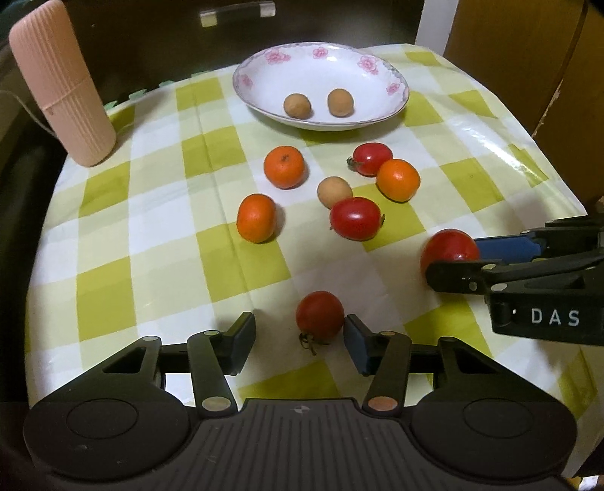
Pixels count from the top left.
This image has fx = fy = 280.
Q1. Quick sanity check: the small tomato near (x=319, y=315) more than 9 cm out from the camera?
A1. yes

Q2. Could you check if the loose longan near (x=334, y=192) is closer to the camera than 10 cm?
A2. no

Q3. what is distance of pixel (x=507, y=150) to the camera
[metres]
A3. About 0.244 m.

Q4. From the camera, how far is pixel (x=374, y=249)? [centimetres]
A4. It's about 20.2 cm away.

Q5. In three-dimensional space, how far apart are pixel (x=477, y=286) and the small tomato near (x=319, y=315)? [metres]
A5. They're about 0.089 m apart.

